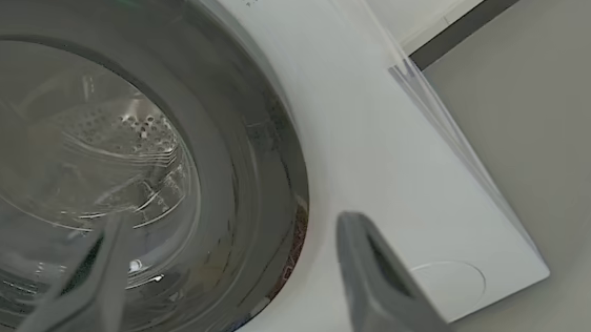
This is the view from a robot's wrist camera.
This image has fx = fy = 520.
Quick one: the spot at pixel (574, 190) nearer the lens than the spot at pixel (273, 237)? no
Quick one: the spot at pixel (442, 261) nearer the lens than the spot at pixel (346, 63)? no
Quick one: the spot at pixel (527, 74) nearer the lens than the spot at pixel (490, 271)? no
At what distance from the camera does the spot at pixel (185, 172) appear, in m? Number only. 0.516
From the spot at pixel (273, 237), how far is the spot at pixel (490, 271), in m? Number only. 0.271
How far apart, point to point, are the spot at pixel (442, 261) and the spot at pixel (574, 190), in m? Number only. 0.244
